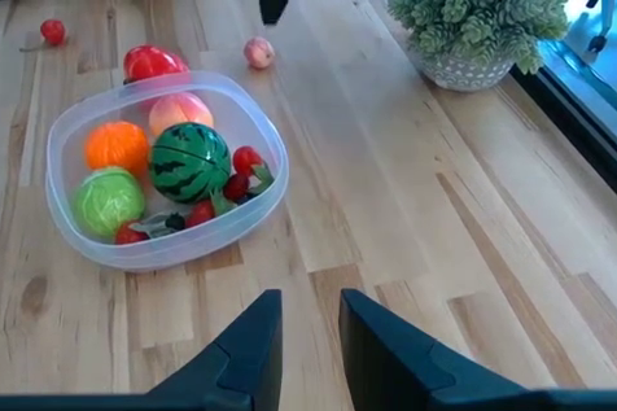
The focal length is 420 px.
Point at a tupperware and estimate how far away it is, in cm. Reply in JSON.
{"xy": [244, 125], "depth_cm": 35.8}
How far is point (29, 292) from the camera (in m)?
0.304
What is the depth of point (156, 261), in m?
0.288
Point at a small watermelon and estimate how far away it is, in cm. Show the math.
Location: (188, 154)
Edge pixels: (189, 122), (189, 202)
Size in the image = 202 − 122 = 80 px
Real size ≈ 5.8 cm
Distance from the camera = focal length × real size / size in the image = 420 × 5.8 / 80 = 30.4 cm
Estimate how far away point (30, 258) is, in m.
0.321
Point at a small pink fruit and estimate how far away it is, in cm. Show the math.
Location: (258, 51)
Edge pixels: (252, 38), (266, 67)
Size in the image = √((266 − 252)² + (67 − 38)²) = 32 px
Real size ≈ 3.3 cm
Distance from the camera = focal length × real size / size in the image = 420 × 3.3 / 32 = 43.3 cm
